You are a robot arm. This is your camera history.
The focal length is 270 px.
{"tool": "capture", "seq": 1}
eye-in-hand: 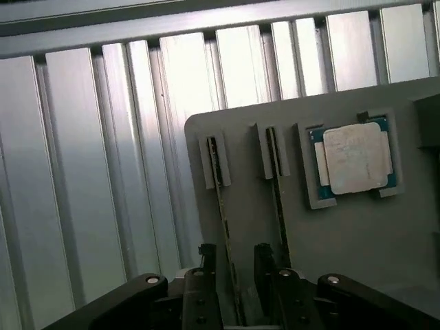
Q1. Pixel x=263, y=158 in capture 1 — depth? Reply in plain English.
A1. Pixel x=263, y=158 in capture 1 lies at roughly 16.3 cm from the camera.

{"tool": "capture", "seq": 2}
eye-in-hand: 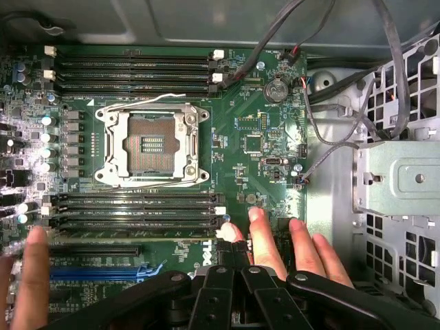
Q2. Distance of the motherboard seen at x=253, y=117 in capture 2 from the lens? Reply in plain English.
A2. The camera is separated from the motherboard seen at x=253, y=117 in capture 2 by 25.2 cm.

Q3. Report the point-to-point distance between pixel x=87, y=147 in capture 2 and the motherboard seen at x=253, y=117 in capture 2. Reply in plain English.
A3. Measured point to point, pixel x=87, y=147 in capture 2 and the motherboard seen at x=253, y=117 in capture 2 are 15.6 cm apart.

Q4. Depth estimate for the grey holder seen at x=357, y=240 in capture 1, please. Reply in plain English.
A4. By my estimate, the grey holder seen at x=357, y=240 in capture 1 is 18.8 cm from the camera.

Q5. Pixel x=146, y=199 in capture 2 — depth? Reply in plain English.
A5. Pixel x=146, y=199 in capture 2 lies at roughly 24.5 cm from the camera.

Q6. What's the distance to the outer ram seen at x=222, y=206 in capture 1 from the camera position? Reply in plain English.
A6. Seen from the camera, the outer ram seen at x=222, y=206 in capture 1 lies at a depth of 17.7 cm.

